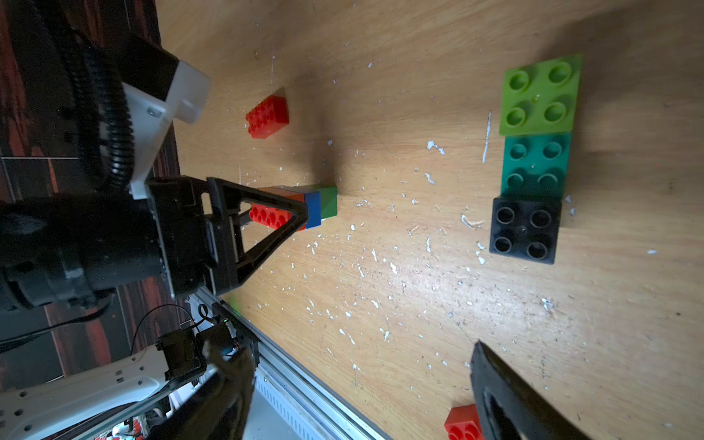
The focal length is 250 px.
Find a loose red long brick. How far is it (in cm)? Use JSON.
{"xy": [268, 115], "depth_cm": 30.7}
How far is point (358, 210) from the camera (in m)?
0.260
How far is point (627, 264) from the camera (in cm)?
13.7
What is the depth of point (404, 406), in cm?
26.2
